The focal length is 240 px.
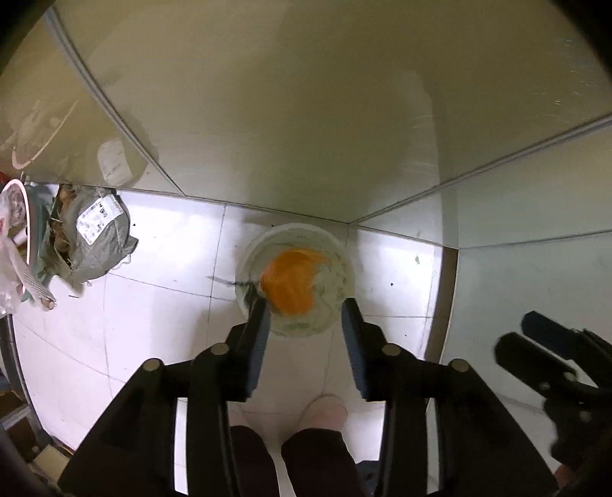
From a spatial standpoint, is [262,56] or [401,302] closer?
[262,56]

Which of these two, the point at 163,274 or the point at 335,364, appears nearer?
the point at 163,274

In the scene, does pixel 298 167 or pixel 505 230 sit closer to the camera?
pixel 298 167

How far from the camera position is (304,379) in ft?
1.600

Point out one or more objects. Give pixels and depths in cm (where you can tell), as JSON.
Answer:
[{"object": "orange peel", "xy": [293, 279]}, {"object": "grey bag", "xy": [98, 233]}, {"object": "round white bin", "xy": [293, 245]}, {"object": "walls", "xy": [306, 115], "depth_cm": 18.1}]

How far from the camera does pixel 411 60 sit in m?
0.098

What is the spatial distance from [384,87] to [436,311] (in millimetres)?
624

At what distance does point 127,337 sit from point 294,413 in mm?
448

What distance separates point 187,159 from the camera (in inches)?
11.64

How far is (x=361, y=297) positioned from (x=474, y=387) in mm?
486

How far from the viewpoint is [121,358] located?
39.7cm

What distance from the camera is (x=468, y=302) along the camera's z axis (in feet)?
1.588

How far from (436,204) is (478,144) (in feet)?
0.557

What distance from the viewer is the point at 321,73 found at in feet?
0.419

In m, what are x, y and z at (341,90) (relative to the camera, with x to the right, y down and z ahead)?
(0.026, -0.114, 0.143)

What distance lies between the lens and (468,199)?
10.74 inches

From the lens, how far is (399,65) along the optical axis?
0.106 metres

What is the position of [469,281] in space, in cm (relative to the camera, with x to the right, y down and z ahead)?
(41.8, 9.0, 49.4)
